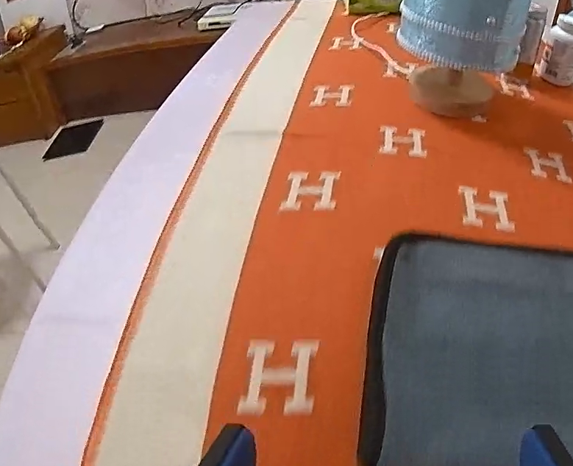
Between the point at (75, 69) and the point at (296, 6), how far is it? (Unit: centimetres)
163.1 centimetres
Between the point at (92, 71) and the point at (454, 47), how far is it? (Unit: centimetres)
202.1 centimetres
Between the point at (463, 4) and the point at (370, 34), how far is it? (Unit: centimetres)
30.1 centimetres
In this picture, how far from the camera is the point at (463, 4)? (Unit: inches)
14.4 inches
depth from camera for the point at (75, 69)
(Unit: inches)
77.2 inches
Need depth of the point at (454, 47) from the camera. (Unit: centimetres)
39.7 centimetres
